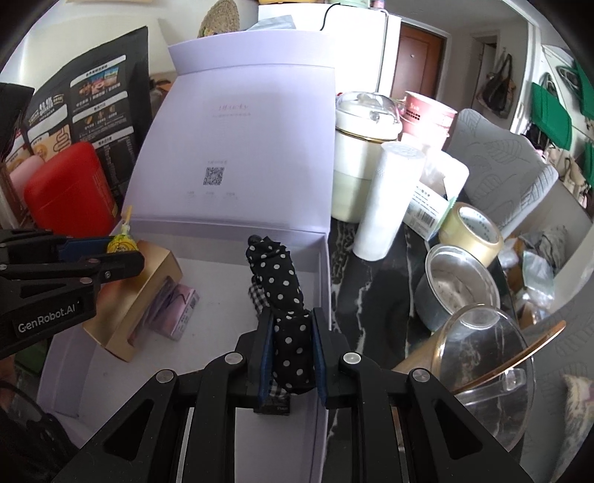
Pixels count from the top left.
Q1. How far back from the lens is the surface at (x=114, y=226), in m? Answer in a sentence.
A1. In this image, the depth of the surface at (x=114, y=226) is roughly 0.197 metres.

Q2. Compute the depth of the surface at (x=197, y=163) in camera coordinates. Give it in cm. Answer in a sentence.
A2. The depth of the surface at (x=197, y=163) is 20.1 centimetres.

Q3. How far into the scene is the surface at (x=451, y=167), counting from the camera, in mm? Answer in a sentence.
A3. Relative to the camera, the surface at (x=451, y=167) sits at a depth of 226 millimetres.

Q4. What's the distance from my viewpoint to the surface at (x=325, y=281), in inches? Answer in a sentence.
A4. Along the camera's viewing axis, the surface at (x=325, y=281) is 6.7 inches out.

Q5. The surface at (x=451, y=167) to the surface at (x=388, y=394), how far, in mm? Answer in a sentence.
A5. The estimated distance from the surface at (x=388, y=394) to the surface at (x=451, y=167) is 286 millimetres.

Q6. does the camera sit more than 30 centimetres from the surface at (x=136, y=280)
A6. No

